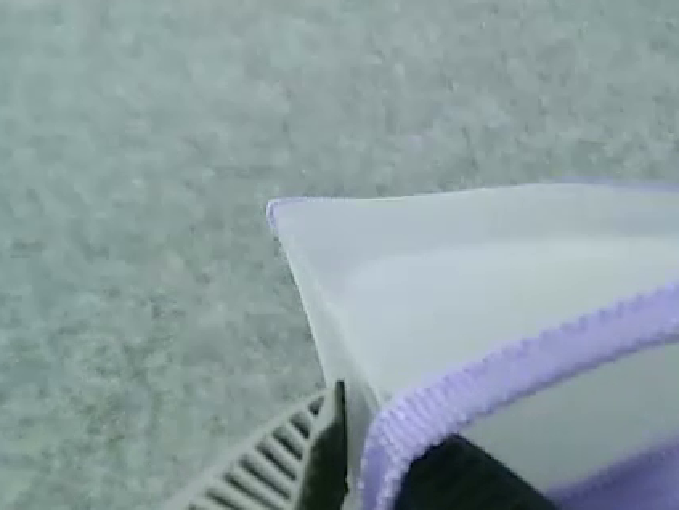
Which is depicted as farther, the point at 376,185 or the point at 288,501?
the point at 376,185

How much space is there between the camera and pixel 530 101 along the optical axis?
0.364 metres

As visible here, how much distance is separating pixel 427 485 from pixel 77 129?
0.315 meters

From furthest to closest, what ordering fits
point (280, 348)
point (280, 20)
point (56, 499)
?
point (280, 20), point (280, 348), point (56, 499)

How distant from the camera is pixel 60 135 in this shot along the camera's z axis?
36.8cm

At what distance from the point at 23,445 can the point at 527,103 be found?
0.884ft

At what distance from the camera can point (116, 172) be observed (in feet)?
1.142

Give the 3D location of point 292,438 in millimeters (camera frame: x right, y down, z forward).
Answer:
(-7, 28, 110)

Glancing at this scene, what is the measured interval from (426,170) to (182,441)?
163 millimetres

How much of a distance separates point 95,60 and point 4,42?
56 mm

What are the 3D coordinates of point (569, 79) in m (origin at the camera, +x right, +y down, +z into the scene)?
(0.120, -0.092, 0.374)

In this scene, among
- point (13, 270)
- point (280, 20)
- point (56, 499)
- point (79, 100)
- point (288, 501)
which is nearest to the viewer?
point (288, 501)

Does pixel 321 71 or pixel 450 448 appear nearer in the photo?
pixel 450 448

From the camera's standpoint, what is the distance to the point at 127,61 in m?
0.406

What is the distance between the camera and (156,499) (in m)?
0.241

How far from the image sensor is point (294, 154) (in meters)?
0.349

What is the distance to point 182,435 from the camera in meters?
0.256

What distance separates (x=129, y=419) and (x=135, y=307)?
50 mm

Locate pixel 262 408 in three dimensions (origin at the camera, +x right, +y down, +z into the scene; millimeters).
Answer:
(-27, 55, 260)

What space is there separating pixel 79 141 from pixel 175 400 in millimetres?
159

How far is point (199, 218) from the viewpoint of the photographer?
0.325 meters

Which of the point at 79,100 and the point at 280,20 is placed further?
the point at 280,20

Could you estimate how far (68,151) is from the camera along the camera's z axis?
14.16 inches
